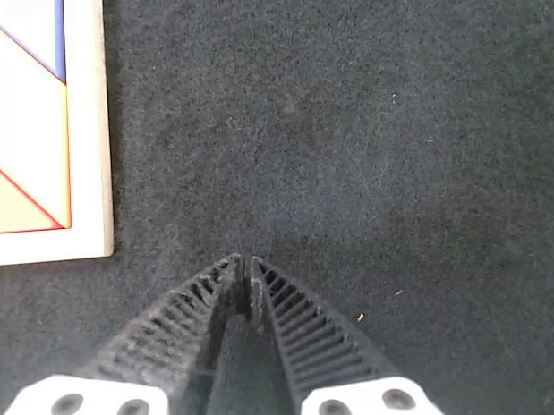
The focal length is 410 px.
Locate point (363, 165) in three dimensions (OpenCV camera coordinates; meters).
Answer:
(0.030, -0.015, 0.143)

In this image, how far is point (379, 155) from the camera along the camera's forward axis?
0.469ft

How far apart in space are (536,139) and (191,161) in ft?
0.395

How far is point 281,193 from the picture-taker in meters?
0.142

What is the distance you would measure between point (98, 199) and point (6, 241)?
0.110 feet

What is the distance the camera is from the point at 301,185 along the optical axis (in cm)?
14.2

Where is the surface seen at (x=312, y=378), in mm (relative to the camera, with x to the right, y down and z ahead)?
(7, 34, 81)

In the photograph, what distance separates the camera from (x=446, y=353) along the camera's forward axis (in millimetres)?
137

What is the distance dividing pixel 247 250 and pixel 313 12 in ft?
0.293

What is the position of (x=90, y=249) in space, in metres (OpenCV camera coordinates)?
(-0.063, 0.014, 0.138)

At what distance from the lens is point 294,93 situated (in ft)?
0.476

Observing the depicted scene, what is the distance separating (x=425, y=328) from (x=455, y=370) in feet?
0.053

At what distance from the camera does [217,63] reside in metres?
0.146

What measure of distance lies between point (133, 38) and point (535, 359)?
17.8 centimetres

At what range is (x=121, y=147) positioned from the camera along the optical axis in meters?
0.144

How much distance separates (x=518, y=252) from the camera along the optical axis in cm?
14.0

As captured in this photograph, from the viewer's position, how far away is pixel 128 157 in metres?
0.143

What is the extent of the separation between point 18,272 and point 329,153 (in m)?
0.116
